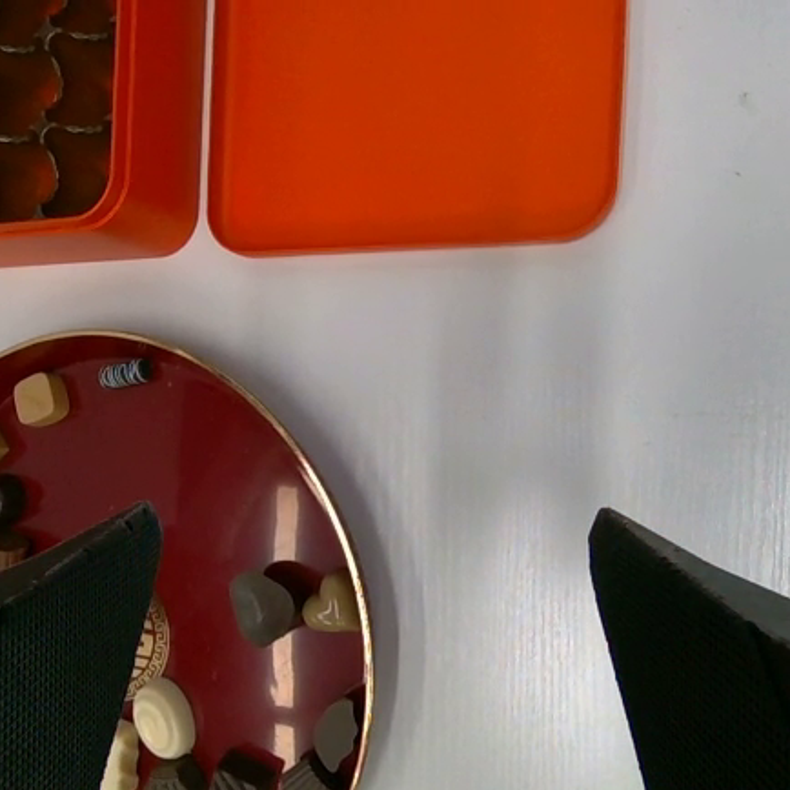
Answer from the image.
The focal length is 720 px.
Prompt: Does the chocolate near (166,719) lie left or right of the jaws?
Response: left

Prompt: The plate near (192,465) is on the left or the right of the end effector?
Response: left

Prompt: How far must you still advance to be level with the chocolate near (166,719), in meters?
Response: 0.029 meters

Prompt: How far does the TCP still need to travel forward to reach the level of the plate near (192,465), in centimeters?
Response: 12.9 centimeters

